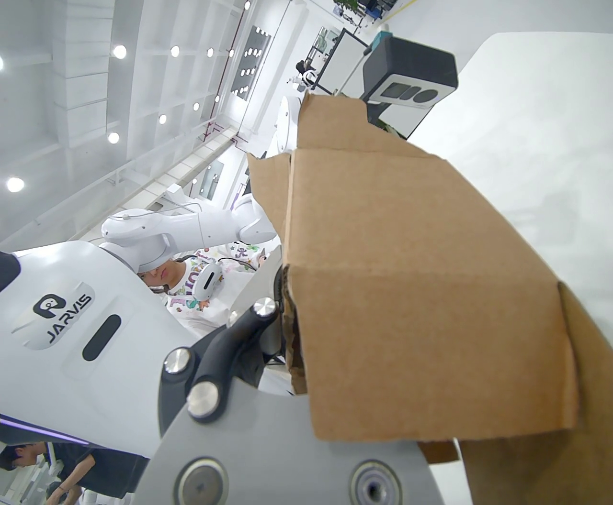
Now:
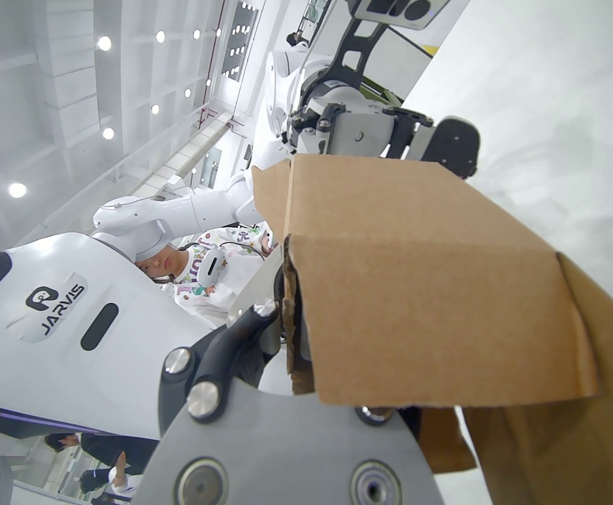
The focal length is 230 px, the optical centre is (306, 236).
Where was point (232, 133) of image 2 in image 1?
[236, 148]
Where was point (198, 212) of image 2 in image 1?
[204, 229]
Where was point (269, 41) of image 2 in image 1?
[279, 65]
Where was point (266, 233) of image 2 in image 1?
[264, 251]
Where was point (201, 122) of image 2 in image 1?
[207, 135]
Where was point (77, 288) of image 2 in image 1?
[84, 298]
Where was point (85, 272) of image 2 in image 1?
[92, 282]
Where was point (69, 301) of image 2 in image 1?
[75, 310]
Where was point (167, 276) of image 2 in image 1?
[162, 286]
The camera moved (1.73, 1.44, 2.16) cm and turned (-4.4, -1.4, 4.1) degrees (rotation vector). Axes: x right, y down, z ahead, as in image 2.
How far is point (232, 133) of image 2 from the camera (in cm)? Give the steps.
Match in image 1: (236, 148)
Lens distortion: small
With the camera's turn undone = (236, 148) rotated by (4.4, 1.4, -4.1) degrees = (233, 133)
Parallax in x = 233 − 232 = 1 px, too small to triangulate
Depth by eye ≈ 577.6 cm
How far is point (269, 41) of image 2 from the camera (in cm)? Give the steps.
Match in image 1: (279, 65)
Lens distortion: too large to triangulate
Depth by eye ≈ 452.8 cm
